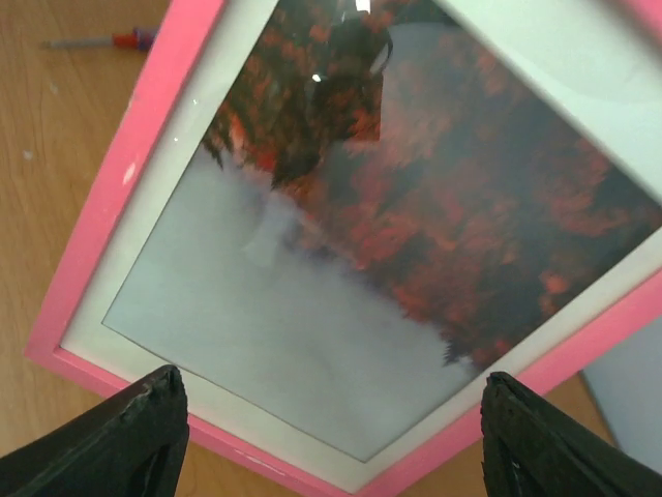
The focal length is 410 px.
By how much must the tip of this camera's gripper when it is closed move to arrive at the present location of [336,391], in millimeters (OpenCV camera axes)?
(3, 68, 185)

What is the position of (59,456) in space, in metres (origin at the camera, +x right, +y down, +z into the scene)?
(-0.038, 0.030, 0.057)

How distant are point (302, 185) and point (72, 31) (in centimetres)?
40.0

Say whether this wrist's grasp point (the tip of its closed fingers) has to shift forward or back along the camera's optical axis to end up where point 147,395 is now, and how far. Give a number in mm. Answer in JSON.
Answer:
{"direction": "back", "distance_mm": 18}

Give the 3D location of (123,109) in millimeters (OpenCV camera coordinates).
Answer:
(-225, -149, 436)

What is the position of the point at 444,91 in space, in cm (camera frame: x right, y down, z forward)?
(5.7, -7.7, 20.1)

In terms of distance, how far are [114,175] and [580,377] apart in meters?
0.703

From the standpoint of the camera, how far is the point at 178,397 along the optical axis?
92 millimetres

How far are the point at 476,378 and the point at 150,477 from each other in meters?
0.233

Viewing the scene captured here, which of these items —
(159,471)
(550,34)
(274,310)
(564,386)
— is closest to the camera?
(159,471)

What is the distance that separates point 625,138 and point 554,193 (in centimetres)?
4.1

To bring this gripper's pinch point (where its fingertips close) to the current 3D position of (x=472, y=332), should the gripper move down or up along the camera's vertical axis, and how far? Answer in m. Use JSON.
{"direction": "down", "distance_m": 0.022}

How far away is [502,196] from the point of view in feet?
0.720

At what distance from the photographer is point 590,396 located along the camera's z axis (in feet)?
2.058

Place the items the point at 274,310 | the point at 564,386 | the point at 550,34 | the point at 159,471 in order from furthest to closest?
the point at 564,386
the point at 274,310
the point at 550,34
the point at 159,471

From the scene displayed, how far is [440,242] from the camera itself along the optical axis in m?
0.232

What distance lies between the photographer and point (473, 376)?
0.877ft

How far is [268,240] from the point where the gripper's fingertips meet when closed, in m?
0.150

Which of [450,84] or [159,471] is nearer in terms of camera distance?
[159,471]

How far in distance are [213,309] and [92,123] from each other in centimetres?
28.6

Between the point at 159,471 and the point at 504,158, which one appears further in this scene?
the point at 504,158

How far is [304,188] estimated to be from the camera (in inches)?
8.79

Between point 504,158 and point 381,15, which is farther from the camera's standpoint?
point 504,158

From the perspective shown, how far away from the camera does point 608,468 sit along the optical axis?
5.4 cm

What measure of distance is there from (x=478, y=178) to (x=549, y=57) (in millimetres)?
65

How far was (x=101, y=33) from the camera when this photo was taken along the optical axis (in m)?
0.455

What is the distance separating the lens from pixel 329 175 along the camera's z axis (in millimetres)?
219
